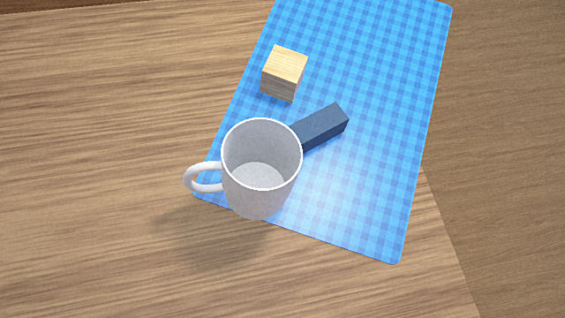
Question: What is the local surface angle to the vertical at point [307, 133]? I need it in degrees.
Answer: around 89°

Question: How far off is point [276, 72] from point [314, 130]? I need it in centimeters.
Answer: around 8.8 centimeters

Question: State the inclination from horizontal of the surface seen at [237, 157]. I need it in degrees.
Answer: around 85°

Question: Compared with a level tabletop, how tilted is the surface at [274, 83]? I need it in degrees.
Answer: around 90°

